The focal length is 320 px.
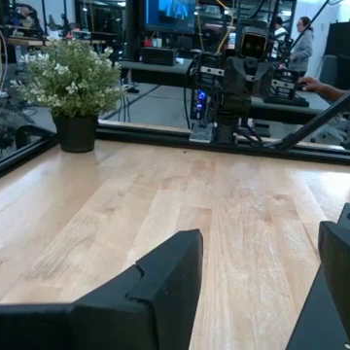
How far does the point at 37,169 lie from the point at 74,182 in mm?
87

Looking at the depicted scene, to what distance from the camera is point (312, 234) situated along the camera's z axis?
0.43 metres

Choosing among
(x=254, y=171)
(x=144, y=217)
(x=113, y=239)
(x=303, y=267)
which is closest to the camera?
(x=303, y=267)

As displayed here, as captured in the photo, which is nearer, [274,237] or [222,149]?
[274,237]

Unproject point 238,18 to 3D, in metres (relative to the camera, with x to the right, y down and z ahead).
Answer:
(0.126, -0.309, 0.611)

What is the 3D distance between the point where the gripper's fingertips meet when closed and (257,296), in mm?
248

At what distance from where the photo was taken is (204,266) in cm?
36.8

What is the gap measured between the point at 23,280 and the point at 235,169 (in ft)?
1.42

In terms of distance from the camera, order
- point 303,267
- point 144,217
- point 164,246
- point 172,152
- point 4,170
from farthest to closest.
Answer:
point 172,152 → point 4,170 → point 144,217 → point 303,267 → point 164,246

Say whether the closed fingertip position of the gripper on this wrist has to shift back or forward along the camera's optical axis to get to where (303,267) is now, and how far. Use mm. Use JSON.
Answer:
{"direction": "forward", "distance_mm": 257}

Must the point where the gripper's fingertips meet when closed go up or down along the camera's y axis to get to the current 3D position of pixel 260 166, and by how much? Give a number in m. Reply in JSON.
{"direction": "up", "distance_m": 0.039}

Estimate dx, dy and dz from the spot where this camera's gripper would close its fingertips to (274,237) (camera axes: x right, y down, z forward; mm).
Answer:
(110, 68, 317)

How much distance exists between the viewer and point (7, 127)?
2405mm

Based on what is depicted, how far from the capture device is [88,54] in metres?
0.61

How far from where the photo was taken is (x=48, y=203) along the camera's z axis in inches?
19.44

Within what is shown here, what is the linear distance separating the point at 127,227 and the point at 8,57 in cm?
480.4

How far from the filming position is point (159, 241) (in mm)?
411

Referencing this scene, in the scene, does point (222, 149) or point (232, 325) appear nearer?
point (232, 325)

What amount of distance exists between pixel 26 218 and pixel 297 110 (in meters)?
0.89

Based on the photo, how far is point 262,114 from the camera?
3.527 feet

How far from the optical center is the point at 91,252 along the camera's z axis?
39.0 centimetres

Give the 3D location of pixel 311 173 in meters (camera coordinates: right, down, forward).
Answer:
(0.301, -0.003, 0.657)

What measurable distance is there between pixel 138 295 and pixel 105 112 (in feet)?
2.00

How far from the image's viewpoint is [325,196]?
21.81 inches

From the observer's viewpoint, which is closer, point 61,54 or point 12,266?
point 12,266

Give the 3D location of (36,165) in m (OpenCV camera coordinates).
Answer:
(-0.248, -0.017, 0.624)

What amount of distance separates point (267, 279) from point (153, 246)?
0.14 m
